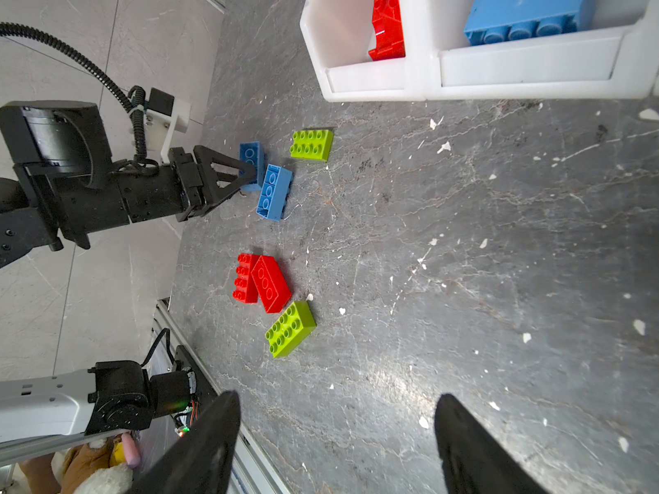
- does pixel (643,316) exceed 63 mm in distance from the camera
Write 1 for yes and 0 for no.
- 1
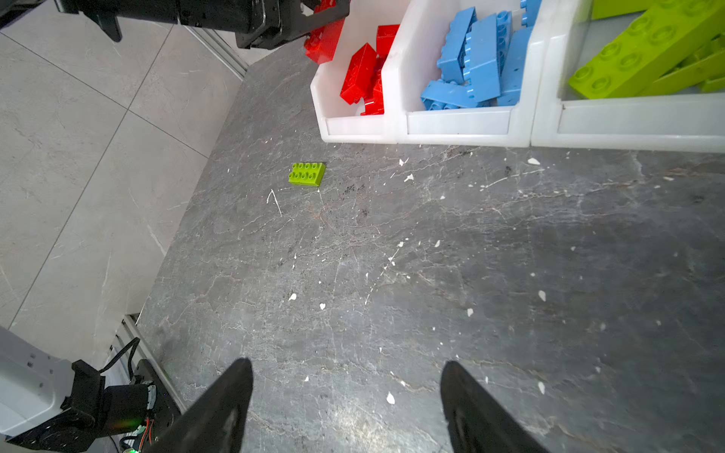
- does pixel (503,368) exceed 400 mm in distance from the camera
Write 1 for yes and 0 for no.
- 0
